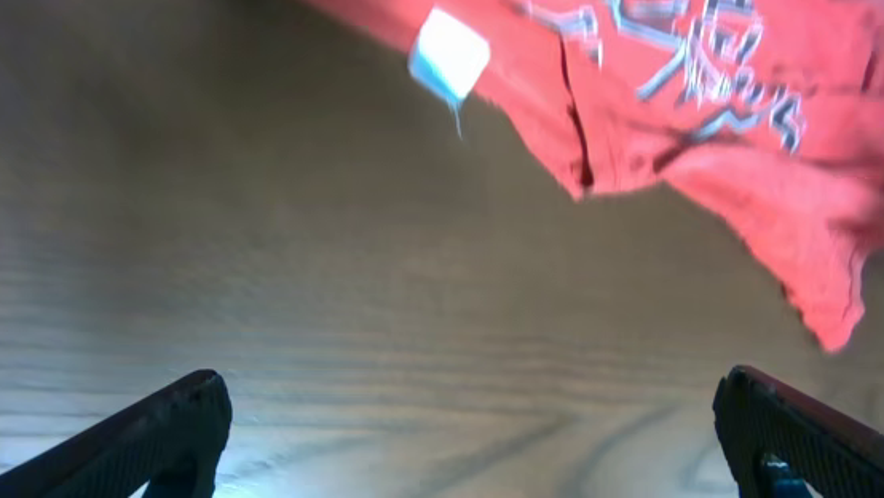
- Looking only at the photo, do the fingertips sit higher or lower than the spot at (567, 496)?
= higher
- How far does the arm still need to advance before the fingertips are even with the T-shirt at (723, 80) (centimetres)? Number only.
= 31.1
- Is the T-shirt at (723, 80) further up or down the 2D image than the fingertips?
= up
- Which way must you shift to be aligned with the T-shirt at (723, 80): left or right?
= right
